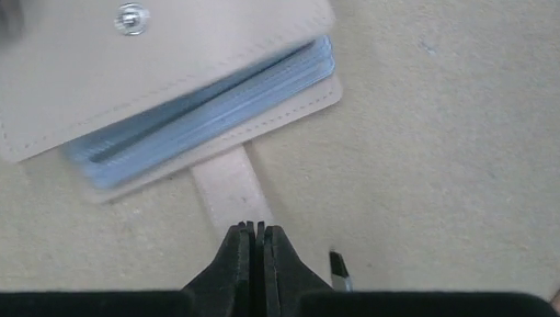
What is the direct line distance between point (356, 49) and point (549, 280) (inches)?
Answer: 4.8 inches
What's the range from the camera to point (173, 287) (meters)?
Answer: It's about 0.193 meters away.
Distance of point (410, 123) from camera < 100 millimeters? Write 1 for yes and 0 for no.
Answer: 0
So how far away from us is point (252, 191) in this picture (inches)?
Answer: About 7.2 inches from the camera.
